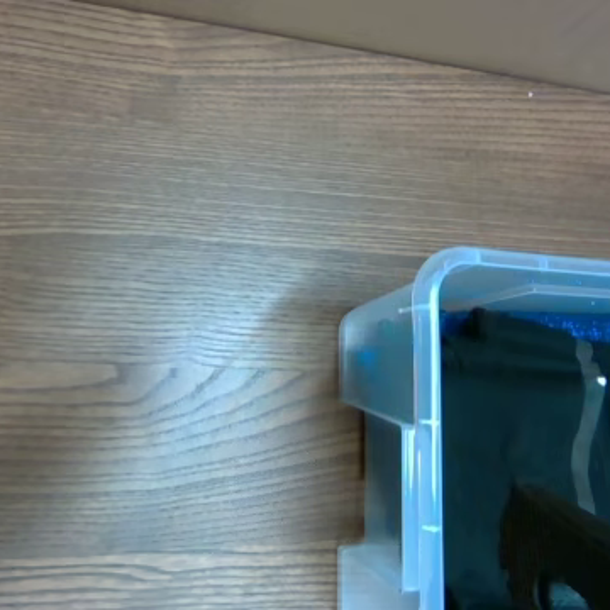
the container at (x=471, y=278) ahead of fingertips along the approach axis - 20.7 cm
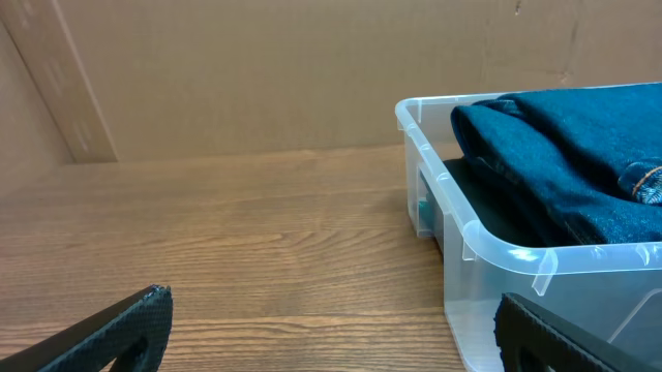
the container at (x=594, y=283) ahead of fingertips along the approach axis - 5.6 cm
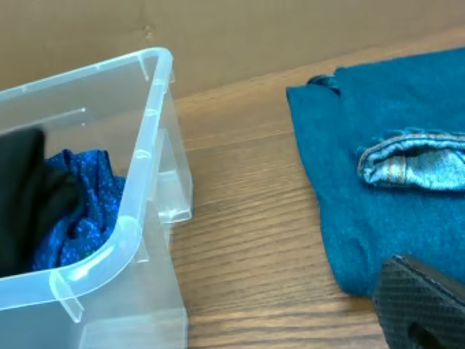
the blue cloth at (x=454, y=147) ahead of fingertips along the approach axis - 17.2 cm
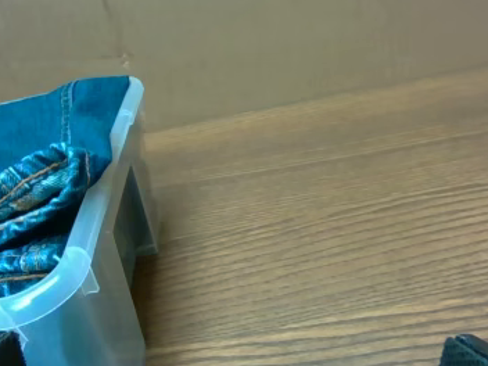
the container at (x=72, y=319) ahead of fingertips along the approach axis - 8.7 cm
